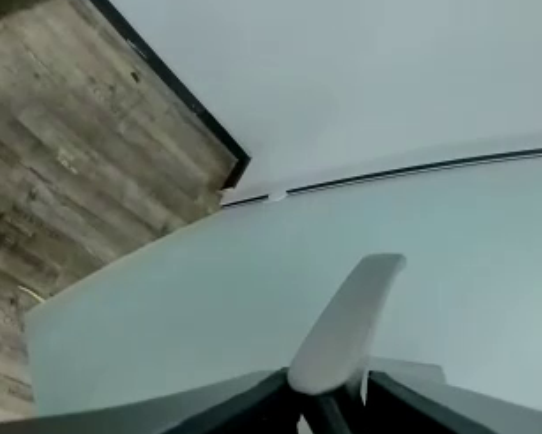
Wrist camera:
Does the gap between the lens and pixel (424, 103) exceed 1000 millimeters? No
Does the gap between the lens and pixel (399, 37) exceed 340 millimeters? Yes
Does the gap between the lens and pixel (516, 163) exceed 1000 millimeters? No
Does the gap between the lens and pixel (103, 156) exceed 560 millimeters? Yes
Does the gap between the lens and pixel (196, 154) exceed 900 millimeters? Yes
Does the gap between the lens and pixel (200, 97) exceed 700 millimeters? Yes
